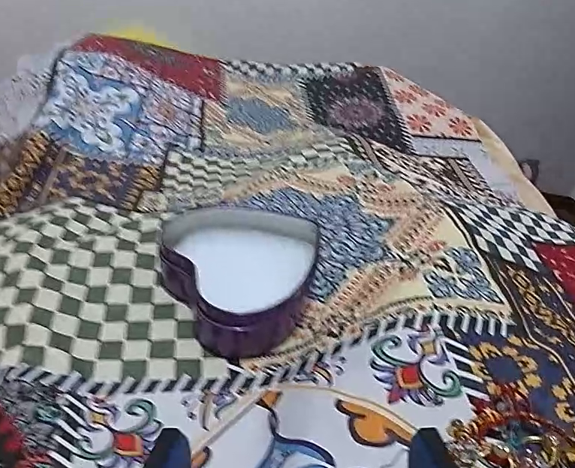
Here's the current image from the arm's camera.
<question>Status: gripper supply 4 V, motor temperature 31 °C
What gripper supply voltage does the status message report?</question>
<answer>4 V</answer>
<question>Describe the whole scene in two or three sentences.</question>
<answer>An open heart-shaped container with dark purple sides and a white interior sits on a colourful patchwork-print fabric. The fabric has checks, floral motifs and striped borders, and a plain grey surface is visible behind it. Two dark gripper tips show at the bottom edge, with a shiny gold and red ornamental item at the lower right.</answer>
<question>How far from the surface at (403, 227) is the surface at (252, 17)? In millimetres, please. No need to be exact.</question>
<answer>Approx. 1226mm</answer>
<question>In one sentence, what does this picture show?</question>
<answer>It shows an open purple heart-shaped container resting on a patchwork-patterned cloth, seen from a gripper's camera.</answer>
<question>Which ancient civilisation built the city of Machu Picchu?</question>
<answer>The Inca</answer>
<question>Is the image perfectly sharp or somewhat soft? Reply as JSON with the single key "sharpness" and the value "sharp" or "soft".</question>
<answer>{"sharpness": "soft"}</answer>
